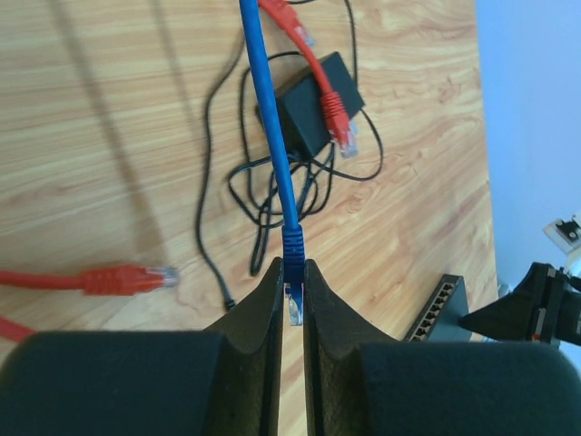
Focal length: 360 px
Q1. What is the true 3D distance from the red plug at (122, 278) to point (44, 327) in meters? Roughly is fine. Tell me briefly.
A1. Approximately 0.04 m.

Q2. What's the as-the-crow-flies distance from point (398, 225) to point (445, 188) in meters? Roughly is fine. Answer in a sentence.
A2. It's about 0.14 m.

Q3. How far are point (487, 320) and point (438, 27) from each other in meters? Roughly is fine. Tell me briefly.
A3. Just about 0.37 m.

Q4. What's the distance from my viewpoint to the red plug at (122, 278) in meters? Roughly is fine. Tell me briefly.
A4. Maybe 0.17 m.

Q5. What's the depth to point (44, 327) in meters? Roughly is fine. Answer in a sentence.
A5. It's 0.15 m away.

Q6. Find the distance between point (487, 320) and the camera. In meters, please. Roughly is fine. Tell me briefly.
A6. 0.43 m.

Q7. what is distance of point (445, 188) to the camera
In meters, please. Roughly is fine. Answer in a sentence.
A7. I'd say 0.48 m.

